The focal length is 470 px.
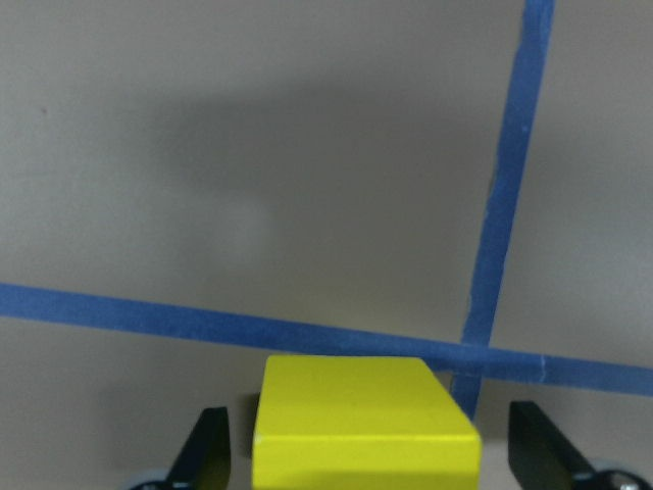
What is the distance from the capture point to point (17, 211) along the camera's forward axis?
13.9 centimetres

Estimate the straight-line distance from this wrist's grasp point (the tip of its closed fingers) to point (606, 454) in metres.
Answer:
0.09

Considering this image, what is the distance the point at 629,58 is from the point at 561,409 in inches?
4.57

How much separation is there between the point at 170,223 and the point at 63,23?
0.06 m

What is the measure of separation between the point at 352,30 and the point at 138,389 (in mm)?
128

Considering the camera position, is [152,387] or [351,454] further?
[152,387]

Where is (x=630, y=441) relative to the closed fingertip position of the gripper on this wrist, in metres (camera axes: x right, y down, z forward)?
(0.092, 0.010, 0.003)

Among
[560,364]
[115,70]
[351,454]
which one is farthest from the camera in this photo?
[560,364]

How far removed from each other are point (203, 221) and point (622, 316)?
141 mm

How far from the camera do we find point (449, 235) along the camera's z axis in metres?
0.15

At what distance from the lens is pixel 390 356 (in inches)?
6.03

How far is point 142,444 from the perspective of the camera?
0.490 feet

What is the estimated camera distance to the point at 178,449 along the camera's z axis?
15.1 centimetres

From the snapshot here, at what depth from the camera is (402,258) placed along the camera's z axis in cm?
15.0

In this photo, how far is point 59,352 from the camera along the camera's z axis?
14.4cm

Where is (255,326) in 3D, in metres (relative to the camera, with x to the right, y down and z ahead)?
(-0.023, 0.025, 0.148)

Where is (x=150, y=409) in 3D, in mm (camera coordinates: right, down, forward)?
(-56, 51, 148)

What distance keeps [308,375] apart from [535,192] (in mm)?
91

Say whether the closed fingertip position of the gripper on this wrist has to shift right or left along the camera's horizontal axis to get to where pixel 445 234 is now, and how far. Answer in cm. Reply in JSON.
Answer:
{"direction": "right", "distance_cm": 2.4}

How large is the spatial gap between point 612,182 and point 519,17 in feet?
0.20

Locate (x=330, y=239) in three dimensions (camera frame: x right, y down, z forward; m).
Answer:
(0.000, -0.002, 0.147)

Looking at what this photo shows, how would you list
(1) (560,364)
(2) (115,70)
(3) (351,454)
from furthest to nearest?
(1) (560,364) → (2) (115,70) → (3) (351,454)

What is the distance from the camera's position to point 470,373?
156 mm

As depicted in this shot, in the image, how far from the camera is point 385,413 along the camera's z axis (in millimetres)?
110

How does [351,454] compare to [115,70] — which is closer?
[351,454]
